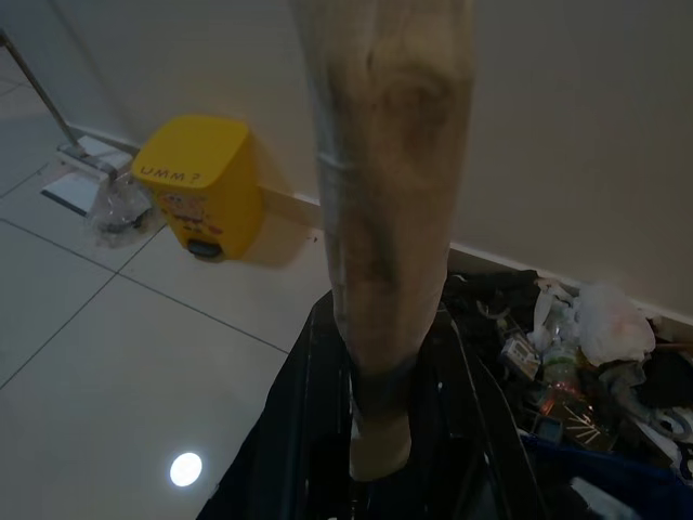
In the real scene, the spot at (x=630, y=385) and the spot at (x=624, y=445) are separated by 4.0 inches, point to point.
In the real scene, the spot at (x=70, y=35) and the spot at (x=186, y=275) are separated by 24.2 inches, point to point.
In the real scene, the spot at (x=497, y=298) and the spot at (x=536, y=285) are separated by 3.0 inches, point to point.
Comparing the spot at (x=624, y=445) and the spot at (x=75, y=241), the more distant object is the spot at (x=75, y=241).
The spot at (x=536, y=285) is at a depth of 32.5 inches.
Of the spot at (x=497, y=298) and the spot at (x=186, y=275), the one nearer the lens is the spot at (x=497, y=298).
